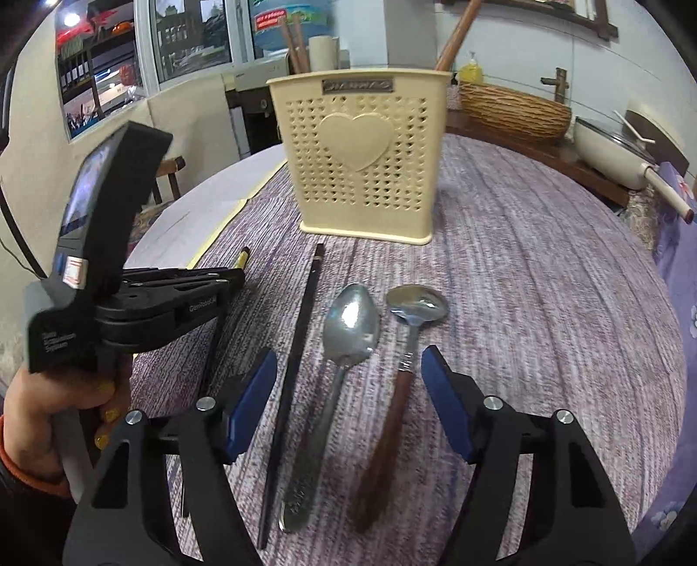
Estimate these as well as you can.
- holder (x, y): 361,161
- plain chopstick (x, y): 300,348
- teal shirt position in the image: not in the image
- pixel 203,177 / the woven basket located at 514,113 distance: 1.040 m
